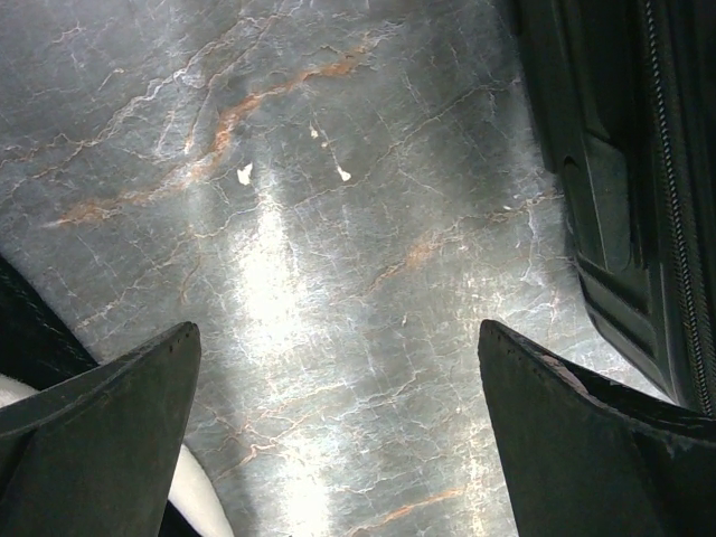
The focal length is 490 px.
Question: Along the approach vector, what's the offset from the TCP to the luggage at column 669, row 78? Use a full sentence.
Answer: Moving straight along its axis, the tool tip reaches the level of the luggage at column 669, row 78 after 3.1 cm.

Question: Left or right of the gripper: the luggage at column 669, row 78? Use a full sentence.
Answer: To reach the luggage at column 669, row 78, the hand has to go right.

